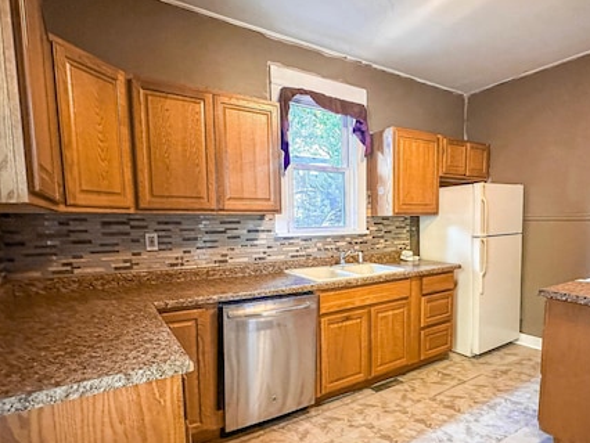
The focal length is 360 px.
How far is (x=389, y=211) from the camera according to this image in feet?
10.4

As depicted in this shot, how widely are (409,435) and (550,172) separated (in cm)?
277

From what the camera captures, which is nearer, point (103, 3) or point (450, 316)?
point (103, 3)

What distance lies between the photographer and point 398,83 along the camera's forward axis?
3588mm

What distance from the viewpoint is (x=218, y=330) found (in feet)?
6.91

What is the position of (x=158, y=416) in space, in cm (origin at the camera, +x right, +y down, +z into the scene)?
(-39, 58, 106)

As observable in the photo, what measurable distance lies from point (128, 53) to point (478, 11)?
2322 mm

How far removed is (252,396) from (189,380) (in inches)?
15.6

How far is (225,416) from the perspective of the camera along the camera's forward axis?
212cm

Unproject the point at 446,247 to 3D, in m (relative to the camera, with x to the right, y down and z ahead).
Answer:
(1.48, 0.25, 3.30)

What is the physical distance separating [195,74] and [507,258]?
10.1ft

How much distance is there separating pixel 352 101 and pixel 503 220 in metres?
1.79

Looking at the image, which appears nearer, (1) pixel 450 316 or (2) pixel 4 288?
(2) pixel 4 288

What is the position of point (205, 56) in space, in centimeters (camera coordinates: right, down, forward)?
(-59, -113, 276)

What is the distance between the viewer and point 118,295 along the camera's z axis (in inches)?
84.1

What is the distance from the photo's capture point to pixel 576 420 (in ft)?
5.23

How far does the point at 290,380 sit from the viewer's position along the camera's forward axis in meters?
2.26

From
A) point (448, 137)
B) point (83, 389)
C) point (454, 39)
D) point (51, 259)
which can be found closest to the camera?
point (83, 389)

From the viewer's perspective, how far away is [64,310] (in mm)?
1792

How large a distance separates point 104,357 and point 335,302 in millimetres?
1598

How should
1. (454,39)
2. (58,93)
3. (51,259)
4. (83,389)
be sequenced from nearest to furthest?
1. (83,389)
2. (58,93)
3. (51,259)
4. (454,39)

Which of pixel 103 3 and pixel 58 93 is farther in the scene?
pixel 103 3

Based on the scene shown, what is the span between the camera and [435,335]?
2969 millimetres
